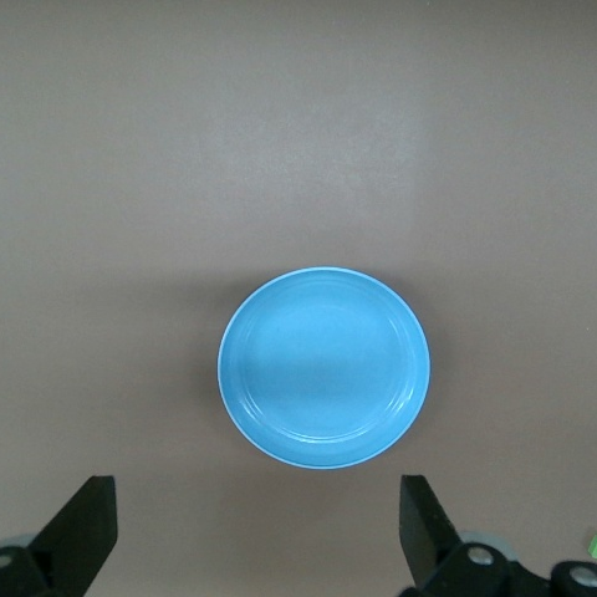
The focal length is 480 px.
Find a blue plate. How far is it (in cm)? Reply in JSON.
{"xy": [323, 363], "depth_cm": 46.9}
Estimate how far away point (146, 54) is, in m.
0.425
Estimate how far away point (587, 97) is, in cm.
42.8
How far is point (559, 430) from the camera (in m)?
0.486
